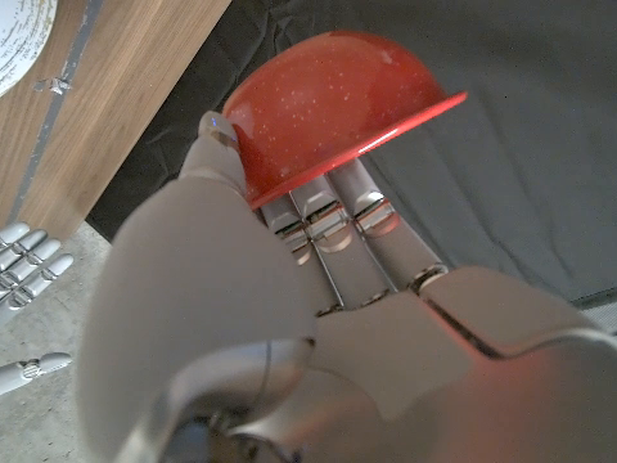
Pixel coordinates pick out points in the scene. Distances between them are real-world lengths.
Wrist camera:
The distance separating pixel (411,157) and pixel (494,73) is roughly 16.0 centimetres.
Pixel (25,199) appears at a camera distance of 47.5 centimetres.
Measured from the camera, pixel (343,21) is 48.2 centimetres away.
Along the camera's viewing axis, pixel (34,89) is 31.1 centimetres out.
